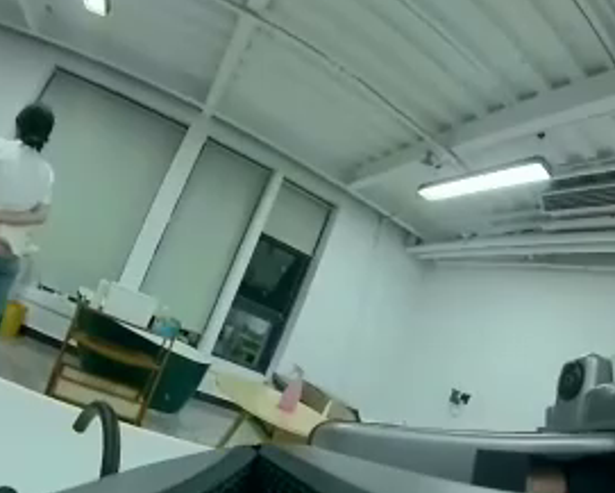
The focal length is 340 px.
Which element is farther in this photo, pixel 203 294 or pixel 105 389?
pixel 203 294

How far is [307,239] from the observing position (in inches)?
152.44

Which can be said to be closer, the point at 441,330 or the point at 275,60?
the point at 275,60

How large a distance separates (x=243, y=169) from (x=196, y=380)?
7.200ft

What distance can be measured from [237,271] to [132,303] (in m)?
1.474

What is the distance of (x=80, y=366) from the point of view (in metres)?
2.124

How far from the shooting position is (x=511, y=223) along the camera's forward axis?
326.0 cm

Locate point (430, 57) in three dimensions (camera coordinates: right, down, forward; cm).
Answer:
(77.6, -116.2, 201.0)

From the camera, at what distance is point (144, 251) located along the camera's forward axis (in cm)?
296.8

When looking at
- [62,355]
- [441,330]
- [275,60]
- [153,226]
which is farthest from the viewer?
[441,330]

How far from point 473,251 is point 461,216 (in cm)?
40.2

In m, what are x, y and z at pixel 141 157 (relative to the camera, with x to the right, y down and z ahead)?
(-1.594, -0.907, 3.089)

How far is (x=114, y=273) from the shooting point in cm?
290.9

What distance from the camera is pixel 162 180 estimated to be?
3.172m

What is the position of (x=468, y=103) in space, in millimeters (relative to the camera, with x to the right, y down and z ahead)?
(1104, -973, 2235)

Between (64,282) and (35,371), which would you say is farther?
(64,282)

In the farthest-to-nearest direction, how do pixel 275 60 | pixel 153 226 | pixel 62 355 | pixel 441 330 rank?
pixel 441 330, pixel 153 226, pixel 275 60, pixel 62 355

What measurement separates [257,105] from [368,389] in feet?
11.015

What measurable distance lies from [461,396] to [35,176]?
383.3 cm

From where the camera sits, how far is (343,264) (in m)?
3.902

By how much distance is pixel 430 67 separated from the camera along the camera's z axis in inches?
81.92

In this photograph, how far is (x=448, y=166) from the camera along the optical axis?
9.777ft

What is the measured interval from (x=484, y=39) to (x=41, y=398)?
100.73 inches
